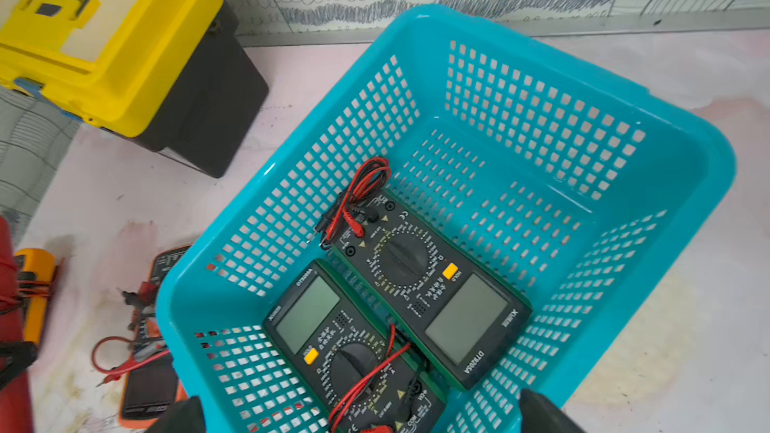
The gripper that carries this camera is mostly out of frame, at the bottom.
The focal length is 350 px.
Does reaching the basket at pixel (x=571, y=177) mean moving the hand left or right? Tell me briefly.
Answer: Right for the basket.
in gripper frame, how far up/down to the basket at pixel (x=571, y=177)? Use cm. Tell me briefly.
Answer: Go 2.3 centimetres down.
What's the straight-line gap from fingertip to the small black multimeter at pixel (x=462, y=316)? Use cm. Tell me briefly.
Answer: I estimate 21.7 centimetres.
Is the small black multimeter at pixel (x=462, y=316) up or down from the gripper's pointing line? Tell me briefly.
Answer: It's down.
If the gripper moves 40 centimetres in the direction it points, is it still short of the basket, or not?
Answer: No.
